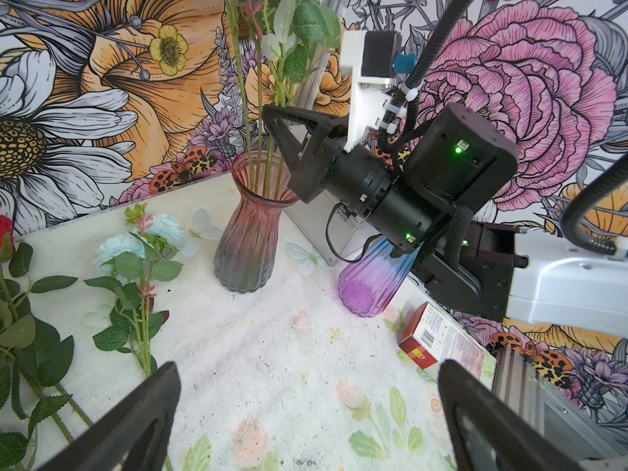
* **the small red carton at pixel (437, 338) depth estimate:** 50.5 cm
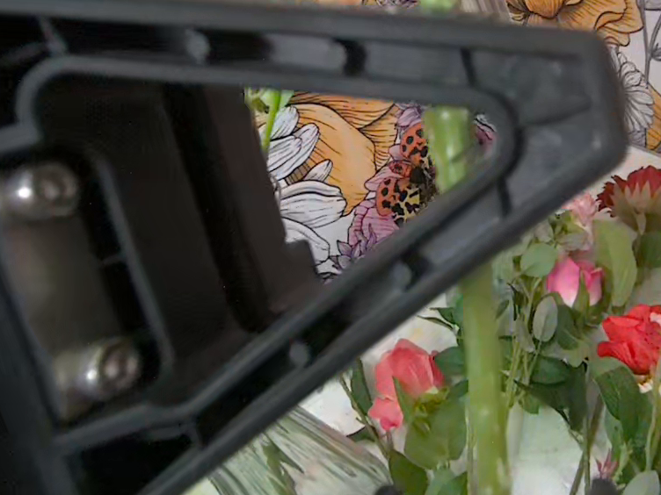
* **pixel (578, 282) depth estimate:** 52.3 cm
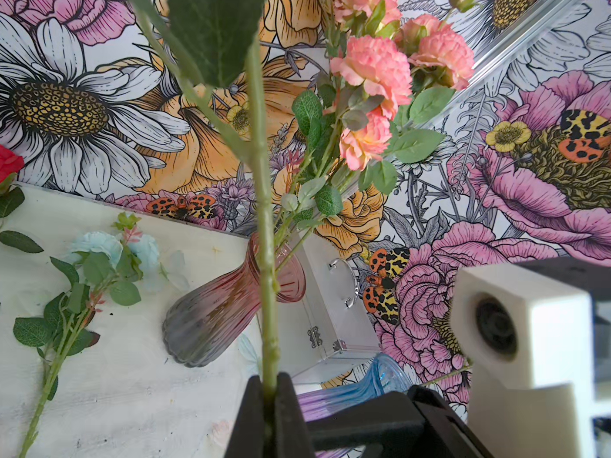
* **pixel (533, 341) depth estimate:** 9.6 cm
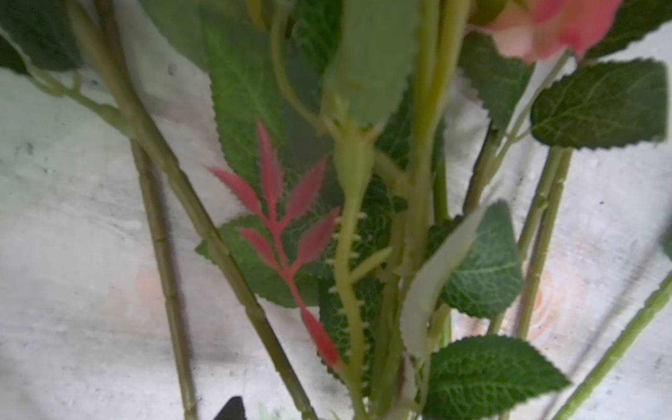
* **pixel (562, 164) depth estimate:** 13.0 cm
